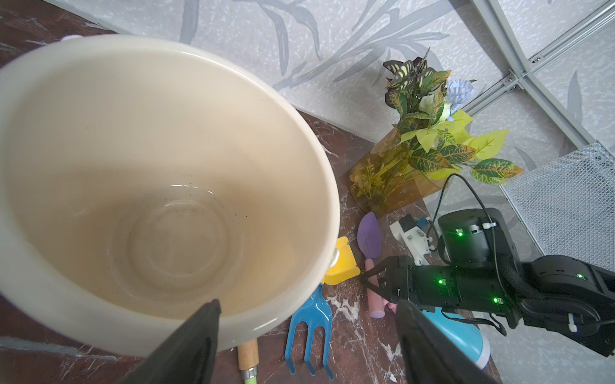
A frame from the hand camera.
(1) how far till the fingertips are even with the cream bucket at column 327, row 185
[cm] Digits only.
Solution: 12.1
(2) Left/right offset of the cream bucket with respect to the end effector (cm)? Digits only. Use signs: + is right.
Solution: 2.1
